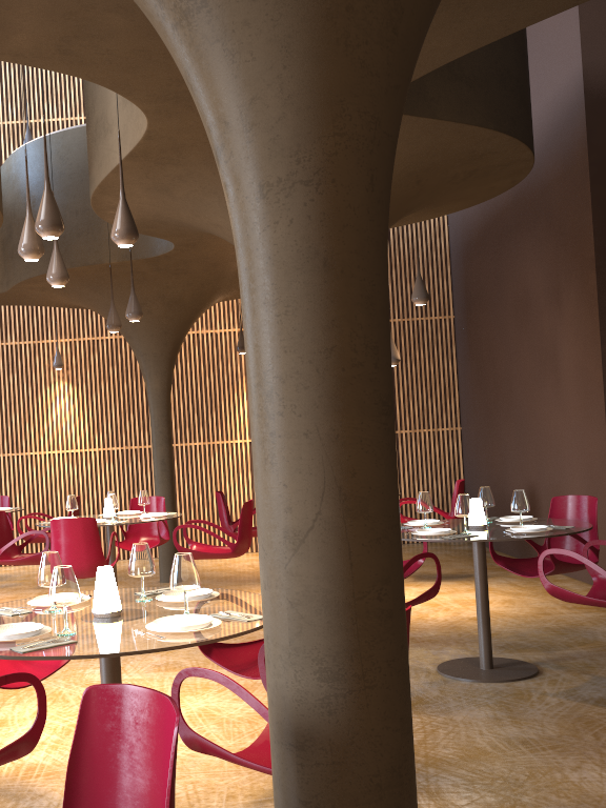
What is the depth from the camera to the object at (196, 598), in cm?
479.7
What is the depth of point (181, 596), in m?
4.784
